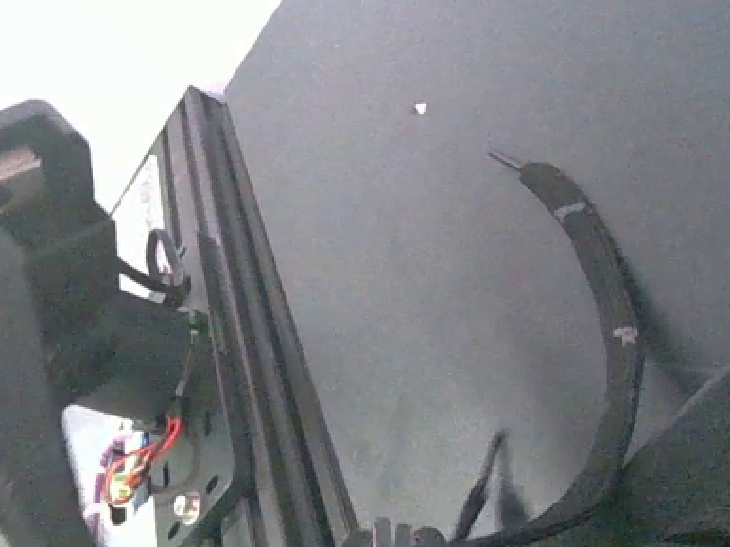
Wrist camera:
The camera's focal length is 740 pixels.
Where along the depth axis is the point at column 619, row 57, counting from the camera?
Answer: 0.242 metres
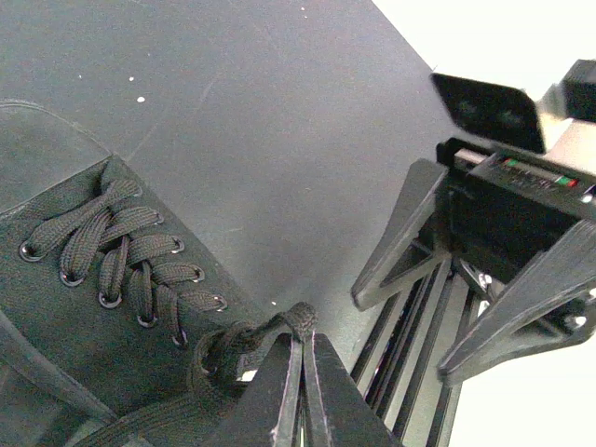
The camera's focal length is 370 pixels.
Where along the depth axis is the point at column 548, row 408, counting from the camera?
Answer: 0.352 metres
